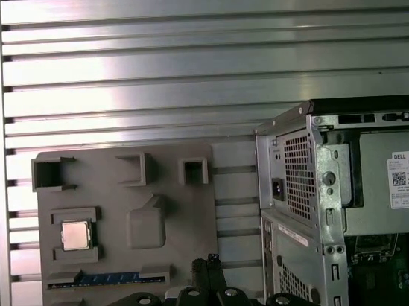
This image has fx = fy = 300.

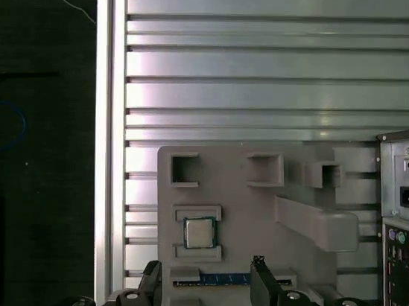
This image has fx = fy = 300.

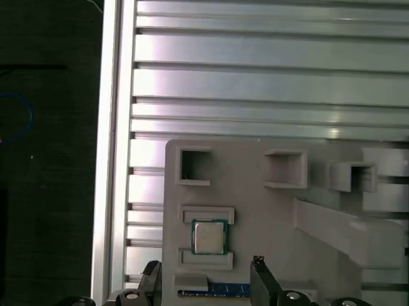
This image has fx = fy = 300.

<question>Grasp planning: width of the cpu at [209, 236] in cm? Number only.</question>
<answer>3.7</answer>
